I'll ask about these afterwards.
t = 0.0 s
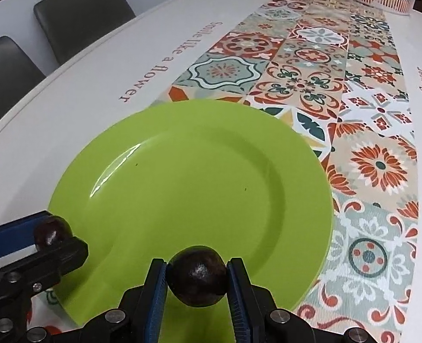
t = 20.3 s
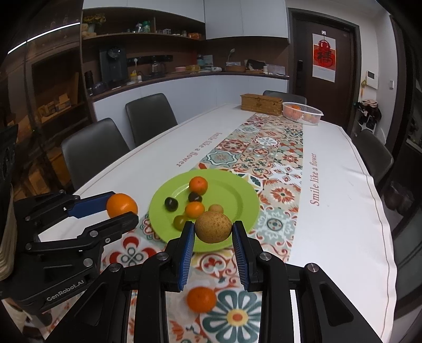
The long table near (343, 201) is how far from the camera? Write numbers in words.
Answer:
thirty-one centimetres
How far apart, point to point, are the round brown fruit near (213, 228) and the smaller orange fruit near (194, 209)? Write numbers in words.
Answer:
nineteen centimetres
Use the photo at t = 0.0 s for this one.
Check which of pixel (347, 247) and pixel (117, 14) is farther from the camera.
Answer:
pixel (117, 14)
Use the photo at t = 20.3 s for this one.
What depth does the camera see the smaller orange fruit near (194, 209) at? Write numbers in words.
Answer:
twenty-nine centimetres
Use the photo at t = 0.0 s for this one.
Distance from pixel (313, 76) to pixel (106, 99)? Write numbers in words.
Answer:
twenty-six centimetres
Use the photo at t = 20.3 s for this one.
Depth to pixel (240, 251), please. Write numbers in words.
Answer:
eight centimetres
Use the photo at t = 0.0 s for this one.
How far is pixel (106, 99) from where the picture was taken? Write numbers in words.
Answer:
thirty-two centimetres
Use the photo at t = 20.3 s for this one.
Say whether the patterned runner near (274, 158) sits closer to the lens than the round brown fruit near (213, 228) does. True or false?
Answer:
false
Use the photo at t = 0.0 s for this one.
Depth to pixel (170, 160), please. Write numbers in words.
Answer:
twenty-three centimetres
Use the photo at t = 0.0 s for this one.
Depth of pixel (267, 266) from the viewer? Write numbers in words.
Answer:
fifteen centimetres
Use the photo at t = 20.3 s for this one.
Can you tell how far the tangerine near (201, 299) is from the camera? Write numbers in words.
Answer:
sixteen centimetres
